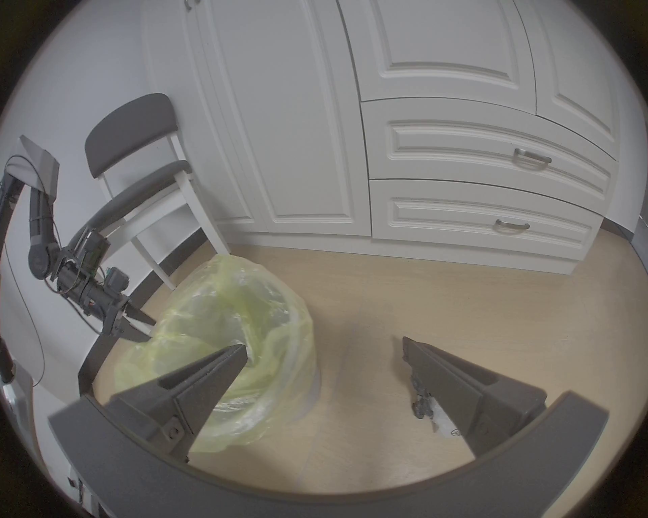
[request] camera to the point at (x=447, y=343) distance pls
[reply] approx. 31.8 cm
[request] distance camera the point at (x=433, y=164)
[reply] approx. 32.1 cm
[request] Is the gap between the camera and the point at (x=387, y=348) smaller than 50 cm? (yes/no)
[reply] yes
[request] From the point at (x=433, y=164), how far is the point at (x=447, y=343)?
[reply] approx. 39.8 cm
[request] What's the range from the camera to the point at (x=389, y=143)?
[reply] approx. 32.8 cm
[request] Going by depth from the camera, is the point at (x=392, y=335) the nearer one relative to the point at (x=253, y=215)? (yes/no)
[reply] yes
